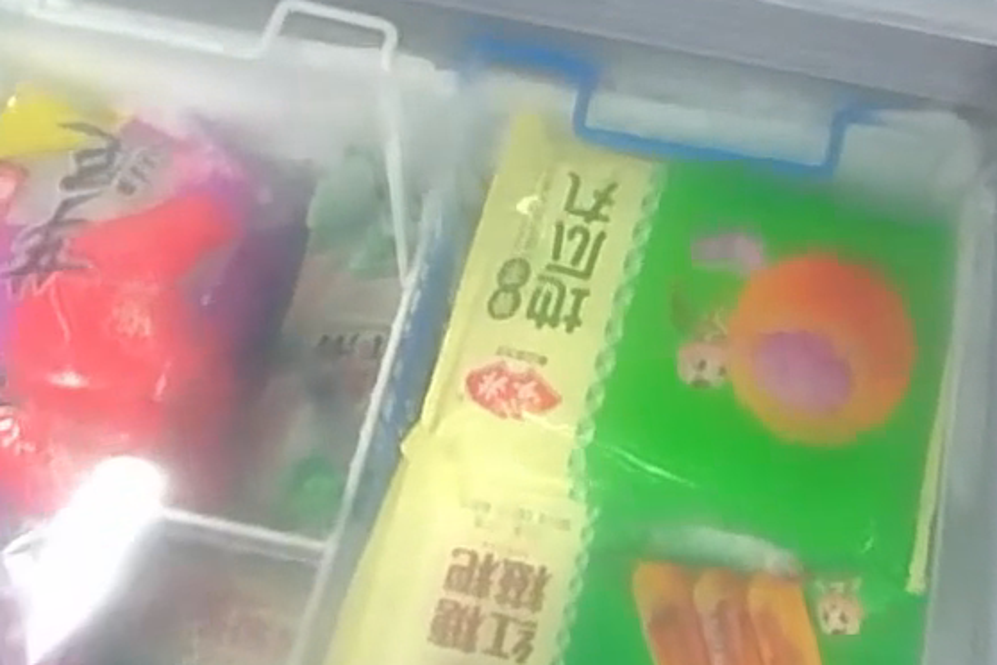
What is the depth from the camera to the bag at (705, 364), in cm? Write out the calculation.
Edges: (403, 441), (943, 441)
Actual size parallel to the image plane: about 25.1 cm
Size in pixels = 943 - 403 = 540 px
Focal length: about 1080 px
Depth = focal length * actual size / size in pixels = 1080 * 25.1 / 540 = 50.2 cm
